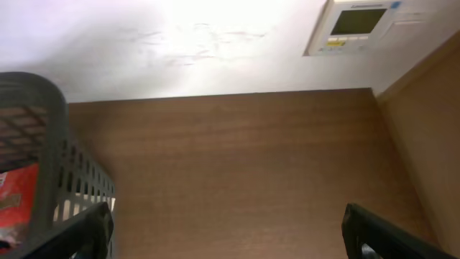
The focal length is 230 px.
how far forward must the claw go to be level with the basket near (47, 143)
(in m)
Around 0.130 m forward.
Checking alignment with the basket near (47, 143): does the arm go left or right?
Left for the basket near (47, 143).
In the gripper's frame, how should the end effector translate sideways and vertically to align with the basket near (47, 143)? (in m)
Go 0.181 m left and 0.038 m down.
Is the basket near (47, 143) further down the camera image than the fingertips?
No.
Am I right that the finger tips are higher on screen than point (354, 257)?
Yes.
